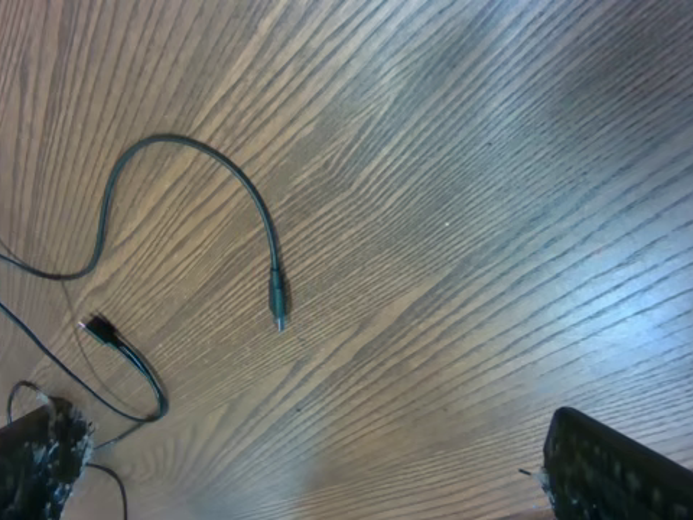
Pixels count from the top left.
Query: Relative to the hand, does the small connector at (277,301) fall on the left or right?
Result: left
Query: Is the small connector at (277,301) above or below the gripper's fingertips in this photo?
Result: above
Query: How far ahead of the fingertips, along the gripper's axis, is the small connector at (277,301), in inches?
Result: 8.4in
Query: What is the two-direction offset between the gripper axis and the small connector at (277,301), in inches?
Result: left by 1.2in, then down by 3.6in
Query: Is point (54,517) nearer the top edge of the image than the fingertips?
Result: no
